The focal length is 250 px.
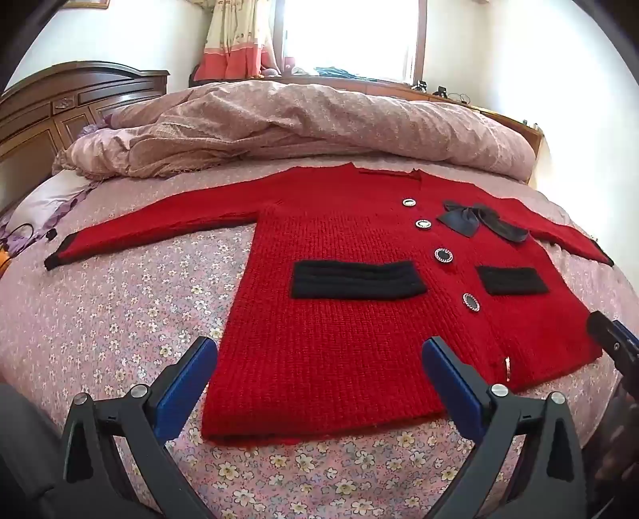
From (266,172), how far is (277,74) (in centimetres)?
206.9

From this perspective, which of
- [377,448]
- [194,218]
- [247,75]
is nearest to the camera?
[377,448]

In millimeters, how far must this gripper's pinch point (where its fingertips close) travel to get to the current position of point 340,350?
58

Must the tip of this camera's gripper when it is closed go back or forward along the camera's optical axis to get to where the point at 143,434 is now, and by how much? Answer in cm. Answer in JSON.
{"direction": "back", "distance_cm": 8.6}

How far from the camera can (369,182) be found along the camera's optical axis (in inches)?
16.79

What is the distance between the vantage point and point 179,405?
0.070 meters

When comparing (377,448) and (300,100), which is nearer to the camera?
(377,448)

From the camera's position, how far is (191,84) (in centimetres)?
161.4

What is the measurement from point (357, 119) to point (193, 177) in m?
0.383

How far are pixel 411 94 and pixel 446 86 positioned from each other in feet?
2.225

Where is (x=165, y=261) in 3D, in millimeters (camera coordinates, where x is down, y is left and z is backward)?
(-8, 190, -258)

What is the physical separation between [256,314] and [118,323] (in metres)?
0.152

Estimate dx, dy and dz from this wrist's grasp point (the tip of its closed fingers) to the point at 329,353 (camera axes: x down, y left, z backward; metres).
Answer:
(0.029, -0.007, -0.046)

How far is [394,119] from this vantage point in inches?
18.71

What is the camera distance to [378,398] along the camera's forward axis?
151mm

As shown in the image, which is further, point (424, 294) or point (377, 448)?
point (424, 294)

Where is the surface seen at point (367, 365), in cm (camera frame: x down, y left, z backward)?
(7.2, -3.5, -17.0)

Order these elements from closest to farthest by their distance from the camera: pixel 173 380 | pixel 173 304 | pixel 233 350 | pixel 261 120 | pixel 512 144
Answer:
1. pixel 173 380
2. pixel 233 350
3. pixel 173 304
4. pixel 261 120
5. pixel 512 144

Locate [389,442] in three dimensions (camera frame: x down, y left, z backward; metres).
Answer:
(0.119, -0.047, -0.131)

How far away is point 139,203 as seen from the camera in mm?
380

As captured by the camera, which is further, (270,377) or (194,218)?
(194,218)

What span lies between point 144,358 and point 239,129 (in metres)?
0.453

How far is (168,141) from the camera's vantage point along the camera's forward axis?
0.411 m

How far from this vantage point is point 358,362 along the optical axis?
0.565ft

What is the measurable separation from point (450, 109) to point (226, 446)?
0.905 m

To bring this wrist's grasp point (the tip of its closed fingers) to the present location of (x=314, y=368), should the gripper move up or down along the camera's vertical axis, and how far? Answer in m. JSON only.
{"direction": "down", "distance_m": 0.037}

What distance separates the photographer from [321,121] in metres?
0.454
